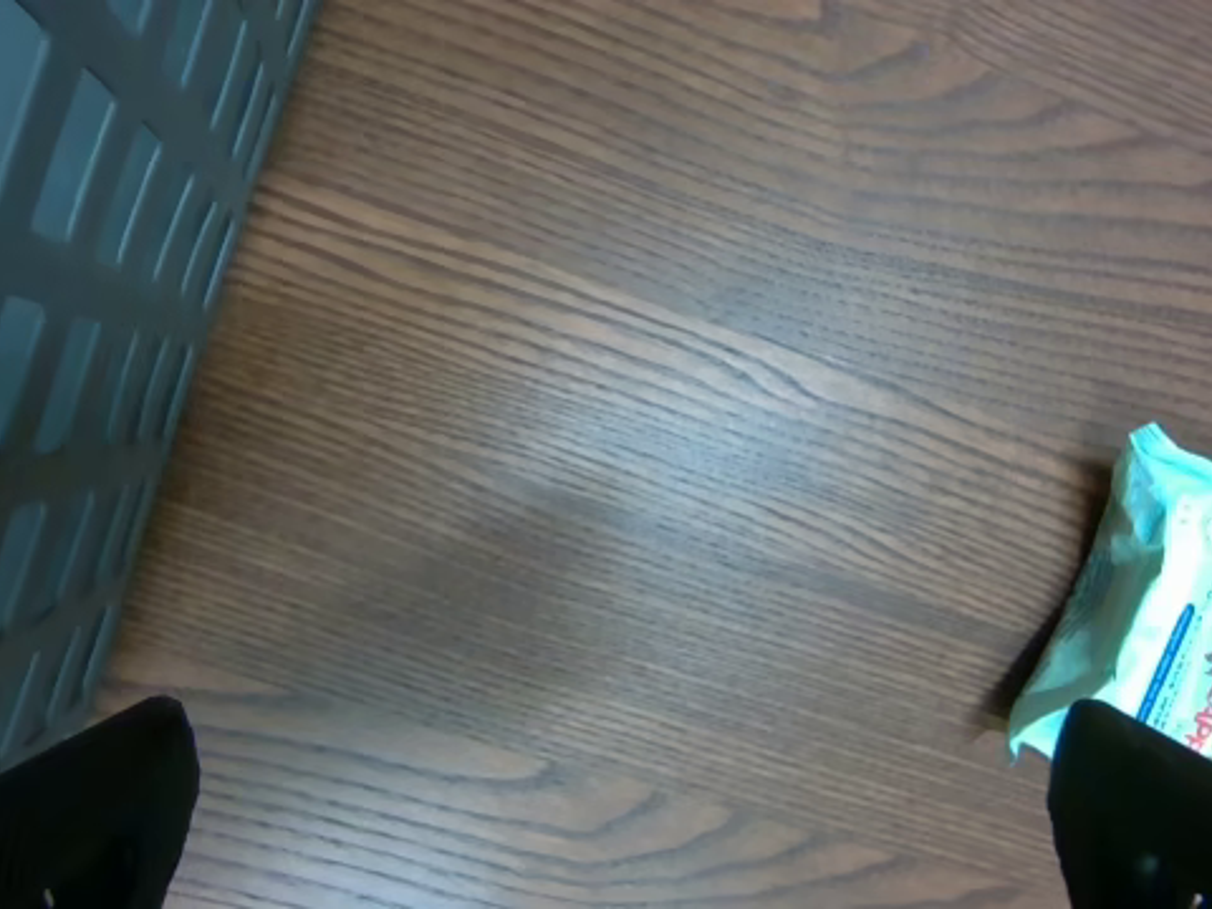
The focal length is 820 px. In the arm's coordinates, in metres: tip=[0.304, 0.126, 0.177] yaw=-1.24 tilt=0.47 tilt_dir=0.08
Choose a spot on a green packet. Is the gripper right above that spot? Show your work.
Green packet: pixel (1203, 534)
Where the gripper would land: (539, 554)
Offset right in the picture ≈ 0.221 m
Offset up in the picture ≈ 0.009 m
Picture right, in the arm's axes = (cos(yaw), sin(yaw)) = (cos(-1.24), sin(-1.24)) = (0.325, -0.946)
Picture up, in the arm's axes = (-sin(yaw), cos(yaw)) = (0.946, 0.325)
Move = offset right × picture right + offset up × picture up = 0.221 × (0.325, -0.946) + 0.009 × (0.946, 0.325) = (0.080, -0.206) m
New position = tip + move = (0.304, 0.126) + (0.080, -0.206) = (0.384, -0.080) m
Distance to move = √(0.080² + (-0.206)²) = 0.221 m
Lined up (within 0.02 m)? 0.221 ≥ 0.02, so no
